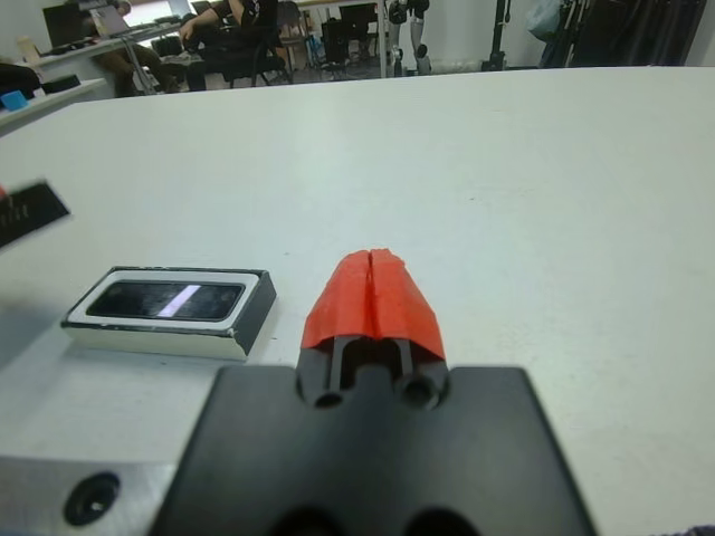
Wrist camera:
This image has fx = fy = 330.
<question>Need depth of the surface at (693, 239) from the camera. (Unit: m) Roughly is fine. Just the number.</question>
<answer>0.20</answer>
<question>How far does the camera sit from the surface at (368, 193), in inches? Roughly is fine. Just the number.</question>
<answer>11</answer>
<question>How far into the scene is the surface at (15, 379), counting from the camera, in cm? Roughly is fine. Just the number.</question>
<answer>18</answer>
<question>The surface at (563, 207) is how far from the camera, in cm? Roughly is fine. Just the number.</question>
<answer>24</answer>
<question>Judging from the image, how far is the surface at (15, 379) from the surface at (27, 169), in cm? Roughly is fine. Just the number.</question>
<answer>44</answer>
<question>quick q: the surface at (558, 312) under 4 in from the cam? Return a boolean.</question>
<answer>false</answer>
